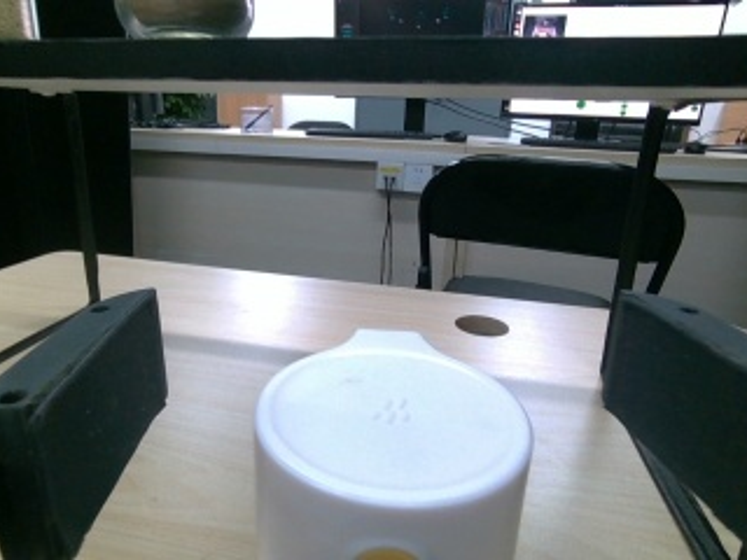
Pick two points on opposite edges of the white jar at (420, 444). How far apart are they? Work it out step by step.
Actual size: about 5.4 cm
Edge pixels: (255, 444), (531, 444)
Size in the image = 531 - 255 = 276 px
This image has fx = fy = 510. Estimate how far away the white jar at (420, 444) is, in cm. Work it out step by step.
Depth = focal length * actual size / size in the image = 510 * 5.4 / 276 = 10.0 cm
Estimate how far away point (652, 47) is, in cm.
16.2
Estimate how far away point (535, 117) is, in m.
1.676
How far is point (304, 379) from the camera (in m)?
0.121
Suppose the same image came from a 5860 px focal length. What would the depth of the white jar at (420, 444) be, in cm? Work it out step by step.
Depth = focal length * actual size / size in the image = 5860 * 5.4 / 276 = 114.7 cm
